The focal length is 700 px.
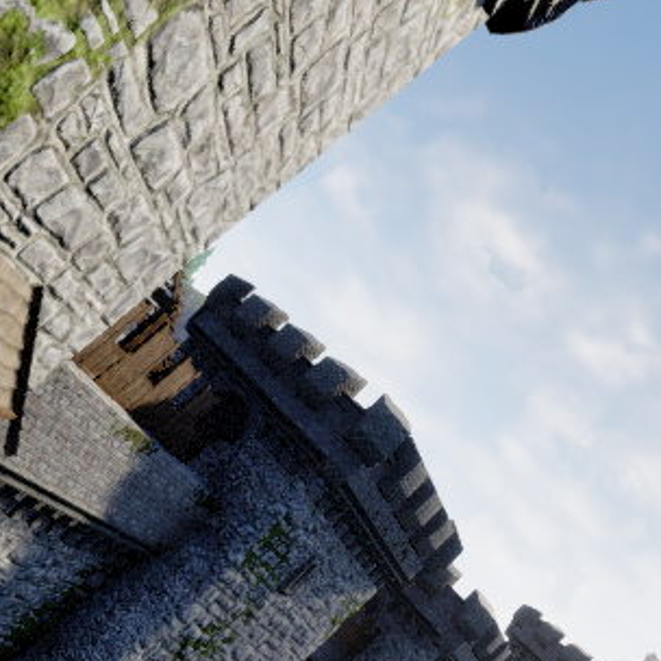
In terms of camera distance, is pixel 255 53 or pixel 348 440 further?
pixel 348 440

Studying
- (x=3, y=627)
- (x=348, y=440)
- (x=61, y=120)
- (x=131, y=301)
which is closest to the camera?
(x=61, y=120)

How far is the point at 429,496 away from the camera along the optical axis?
28189 mm

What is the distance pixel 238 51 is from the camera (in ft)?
23.4

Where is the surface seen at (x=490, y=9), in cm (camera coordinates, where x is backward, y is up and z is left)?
(-1138, 518, -248)

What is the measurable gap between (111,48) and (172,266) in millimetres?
4896

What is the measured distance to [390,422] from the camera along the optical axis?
24.7 meters

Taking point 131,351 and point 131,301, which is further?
point 131,351

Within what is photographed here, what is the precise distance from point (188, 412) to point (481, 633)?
26.3 meters

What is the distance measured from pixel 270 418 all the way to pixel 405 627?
2031 centimetres

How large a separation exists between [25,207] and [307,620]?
2640 cm

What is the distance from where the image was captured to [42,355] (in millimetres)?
9304

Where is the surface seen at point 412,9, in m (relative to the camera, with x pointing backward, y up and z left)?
(-9.56, 4.43, -1.07)

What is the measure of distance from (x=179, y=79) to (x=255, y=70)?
1257mm

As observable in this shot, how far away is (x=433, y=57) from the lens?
38.0 ft

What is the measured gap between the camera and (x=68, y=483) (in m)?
17.0

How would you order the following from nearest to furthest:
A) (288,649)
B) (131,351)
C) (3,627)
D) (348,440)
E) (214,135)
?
1. (214,135)
2. (131,351)
3. (3,627)
4. (348,440)
5. (288,649)

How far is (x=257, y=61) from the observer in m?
7.60

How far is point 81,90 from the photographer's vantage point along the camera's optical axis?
5.75m

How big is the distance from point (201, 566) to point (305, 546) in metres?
4.24

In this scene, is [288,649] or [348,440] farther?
[288,649]

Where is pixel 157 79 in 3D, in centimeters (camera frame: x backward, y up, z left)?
(-646, 247, 170)

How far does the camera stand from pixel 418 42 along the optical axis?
1062 centimetres
